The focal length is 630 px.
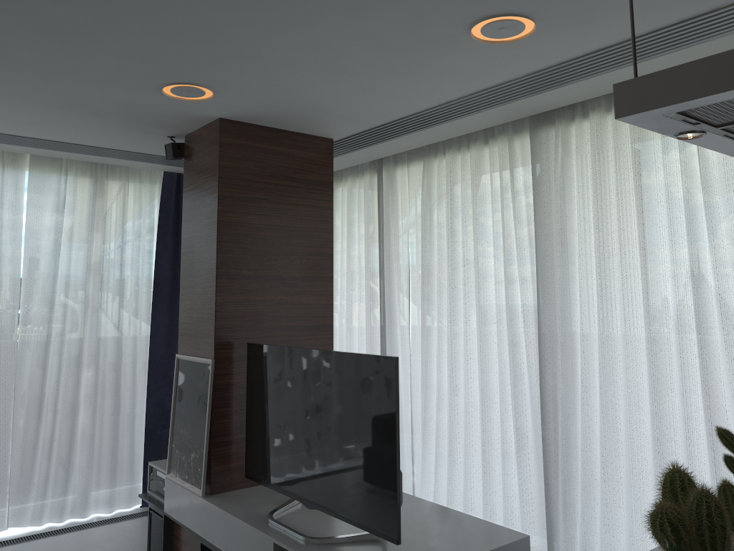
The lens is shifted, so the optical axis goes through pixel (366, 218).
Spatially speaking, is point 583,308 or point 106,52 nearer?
point 106,52

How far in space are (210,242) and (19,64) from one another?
4.25 feet

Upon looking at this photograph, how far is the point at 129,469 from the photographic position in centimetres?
469

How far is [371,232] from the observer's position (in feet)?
15.8

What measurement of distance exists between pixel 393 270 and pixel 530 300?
1.23 meters

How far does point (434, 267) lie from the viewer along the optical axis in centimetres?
431

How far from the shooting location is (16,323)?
433cm

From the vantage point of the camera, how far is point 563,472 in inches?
131

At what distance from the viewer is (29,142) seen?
4105 mm

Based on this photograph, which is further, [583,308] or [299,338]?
[299,338]

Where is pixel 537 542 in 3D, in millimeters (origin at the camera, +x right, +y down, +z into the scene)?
(943, 1785, 3494)

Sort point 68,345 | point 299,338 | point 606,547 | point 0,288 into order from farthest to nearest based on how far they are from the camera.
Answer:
point 68,345 → point 0,288 → point 299,338 → point 606,547

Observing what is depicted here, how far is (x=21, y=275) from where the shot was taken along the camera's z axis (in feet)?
15.0

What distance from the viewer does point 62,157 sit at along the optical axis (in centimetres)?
455

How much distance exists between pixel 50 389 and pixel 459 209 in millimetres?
3116

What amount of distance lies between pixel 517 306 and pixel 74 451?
3.24m

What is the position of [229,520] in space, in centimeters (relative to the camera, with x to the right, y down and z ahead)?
(-66, 144, 303)

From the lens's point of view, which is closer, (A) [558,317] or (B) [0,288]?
(A) [558,317]

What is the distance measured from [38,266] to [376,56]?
3.11 metres

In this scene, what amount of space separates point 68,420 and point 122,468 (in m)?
0.56

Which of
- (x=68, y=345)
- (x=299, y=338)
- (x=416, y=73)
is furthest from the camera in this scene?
(x=68, y=345)

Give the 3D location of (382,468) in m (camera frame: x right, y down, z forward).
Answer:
(0.06, 0.99, 2.51)

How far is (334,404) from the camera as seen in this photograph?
279 cm
